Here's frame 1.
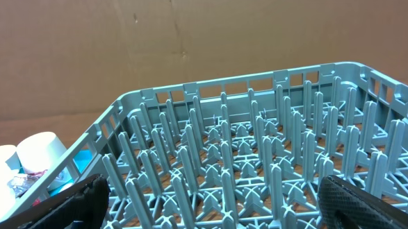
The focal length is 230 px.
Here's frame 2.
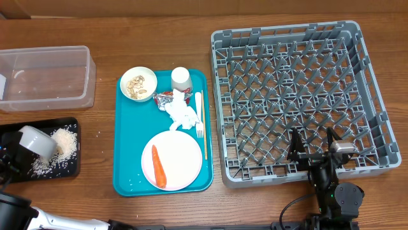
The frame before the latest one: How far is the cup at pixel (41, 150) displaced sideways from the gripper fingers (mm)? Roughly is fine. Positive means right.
-288
